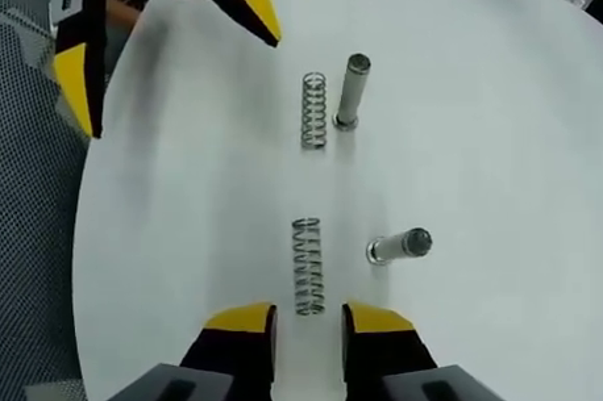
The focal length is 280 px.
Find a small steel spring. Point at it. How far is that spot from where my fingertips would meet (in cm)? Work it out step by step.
Where the fingertips would meet: at (306, 311), depth ≈ 12.5 cm
Small steel spring: at (307, 228), depth ≈ 15.8 cm
Forward = object depth - fingertip depth = 15.8 - 12.5 = 3.3 cm
Right of the fingertips ≈ 0.2 cm
Down from the fingertips ≈ -3.7 cm
Straight-line distance = √(forward² + right² + down²) = √(3.3² + 0.2² + (-3.7)²) = 5.0 cm
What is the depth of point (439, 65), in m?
0.197
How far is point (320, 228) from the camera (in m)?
0.158
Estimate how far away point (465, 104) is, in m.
0.185
